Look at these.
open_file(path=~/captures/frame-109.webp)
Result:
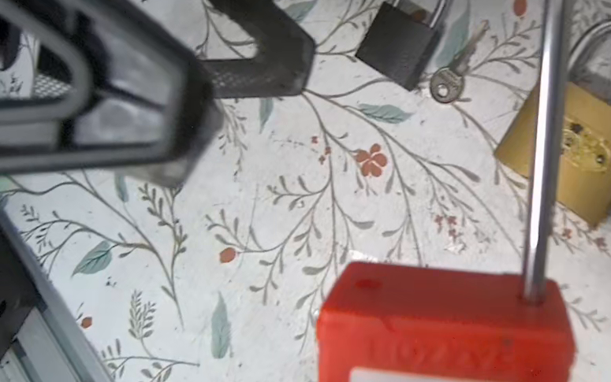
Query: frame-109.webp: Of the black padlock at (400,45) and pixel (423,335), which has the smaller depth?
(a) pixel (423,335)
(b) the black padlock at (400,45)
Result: (a)
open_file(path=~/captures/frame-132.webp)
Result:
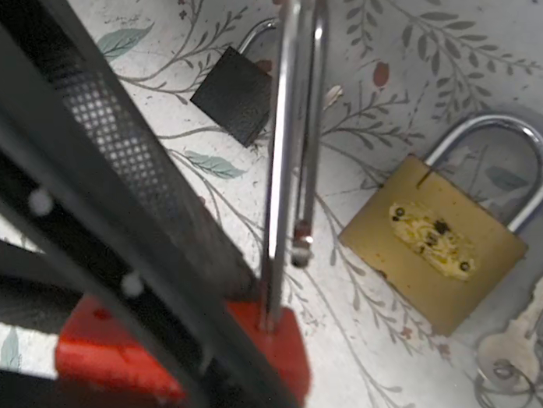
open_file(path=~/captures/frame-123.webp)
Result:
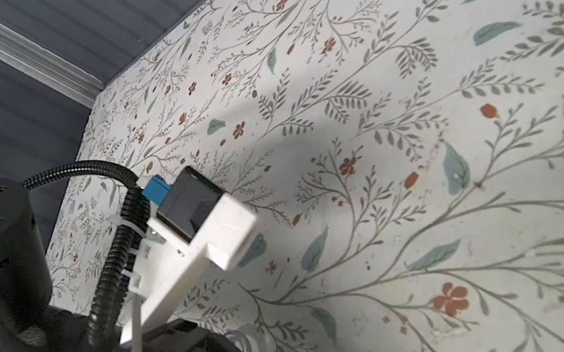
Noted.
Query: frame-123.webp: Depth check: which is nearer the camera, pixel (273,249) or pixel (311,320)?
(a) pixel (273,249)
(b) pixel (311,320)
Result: (b)
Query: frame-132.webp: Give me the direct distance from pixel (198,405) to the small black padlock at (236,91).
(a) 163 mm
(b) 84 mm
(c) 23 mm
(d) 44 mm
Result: (a)
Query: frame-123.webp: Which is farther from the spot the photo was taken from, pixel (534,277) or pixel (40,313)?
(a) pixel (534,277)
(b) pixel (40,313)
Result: (a)
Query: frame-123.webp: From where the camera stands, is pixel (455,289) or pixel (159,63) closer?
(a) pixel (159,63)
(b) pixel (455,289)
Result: (b)
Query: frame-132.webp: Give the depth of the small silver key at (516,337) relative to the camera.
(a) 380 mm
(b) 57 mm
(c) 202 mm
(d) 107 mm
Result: (c)
